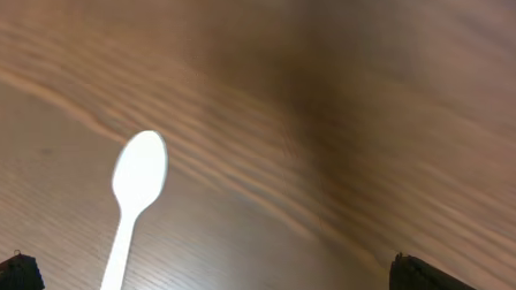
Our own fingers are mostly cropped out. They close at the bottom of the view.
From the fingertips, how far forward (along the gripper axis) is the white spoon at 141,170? It's 19.0 cm.
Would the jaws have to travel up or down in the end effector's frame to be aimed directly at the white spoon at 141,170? Shift down.
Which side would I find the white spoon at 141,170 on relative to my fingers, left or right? I'm going with left.
